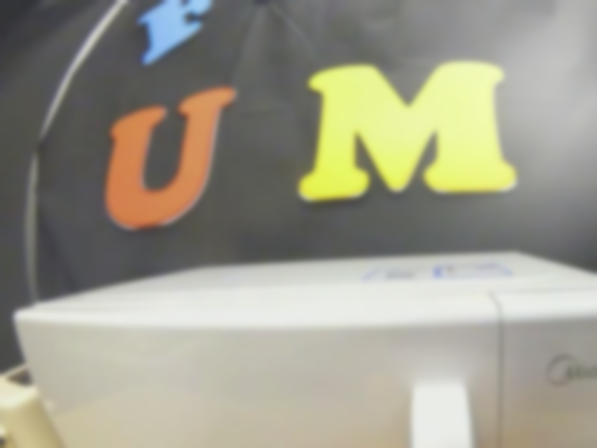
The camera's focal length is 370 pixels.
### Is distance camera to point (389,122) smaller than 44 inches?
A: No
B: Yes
B

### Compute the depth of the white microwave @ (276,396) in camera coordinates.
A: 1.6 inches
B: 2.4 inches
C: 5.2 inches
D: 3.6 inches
C

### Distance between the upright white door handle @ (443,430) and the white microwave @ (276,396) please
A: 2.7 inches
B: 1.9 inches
A

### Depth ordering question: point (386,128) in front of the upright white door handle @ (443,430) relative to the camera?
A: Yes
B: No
B

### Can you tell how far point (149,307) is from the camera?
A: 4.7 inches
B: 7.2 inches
B

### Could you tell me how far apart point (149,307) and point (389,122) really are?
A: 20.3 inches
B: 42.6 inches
A

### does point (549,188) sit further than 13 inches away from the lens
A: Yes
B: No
A

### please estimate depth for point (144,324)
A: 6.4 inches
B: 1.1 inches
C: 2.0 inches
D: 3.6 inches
A

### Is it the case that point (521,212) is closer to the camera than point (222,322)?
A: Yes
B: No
B

